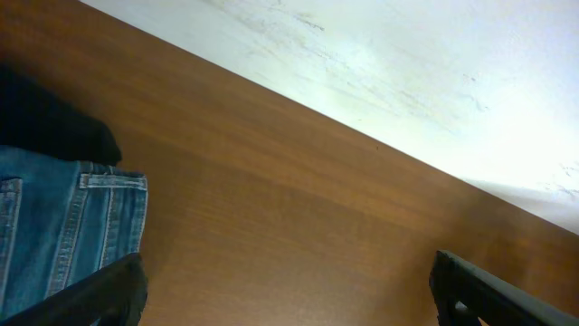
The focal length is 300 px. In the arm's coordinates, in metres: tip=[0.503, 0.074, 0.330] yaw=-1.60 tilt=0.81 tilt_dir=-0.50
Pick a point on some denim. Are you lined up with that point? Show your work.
Denim: at (73, 203)
Going straight down, the gripper lands at: (181, 244)
Gap right in the picture ≈ -0.105 m
Gap up in the picture ≈ 0.037 m
Picture right, in the arm's axes = (cos(yaw), sin(yaw)) = (cos(-1.60), sin(-1.60)) = (-0.029, -1.000)
Picture up, in the arm's axes = (-sin(yaw), cos(yaw)) = (1.000, -0.029)
Move = gap right × picture right + gap up × picture up = -0.105 × (-0.029, -1.000) + 0.037 × (1.000, -0.029) = (0.040, 0.104) m
Target = tip + move = (0.503, 0.074) + (0.040, 0.104) = (0.543, 0.178) m
Distance to move = √(0.040² + 0.104²) = 0.111 m
Lined up (within 0.02 m)? 0.111 ≥ 0.02, so no
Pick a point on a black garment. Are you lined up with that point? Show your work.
Black garment: at (45, 128)
Going straight down, the gripper lands at: (181, 244)
Gap right in the picture ≈ -0.155 m
Gap up in the picture ≈ 0.121 m
Picture right, in the arm's axes = (cos(yaw), sin(yaw)) = (cos(-1.60), sin(-1.60)) = (-0.029, -1.000)
Picture up, in the arm's axes = (-sin(yaw), cos(yaw)) = (1.000, -0.029)
Move = gap right × picture right + gap up × picture up = -0.155 × (-0.029, -1.000) + 0.121 × (1.000, -0.029) = (0.125, 0.151) m
Target = tip + move = (0.503, 0.074) + (0.125, 0.151) = (0.628, 0.225) m
Distance to move = √(0.125² + 0.151²) = 0.196 m
Lined up (within 0.02 m)? 0.196 ≥ 0.02, so no
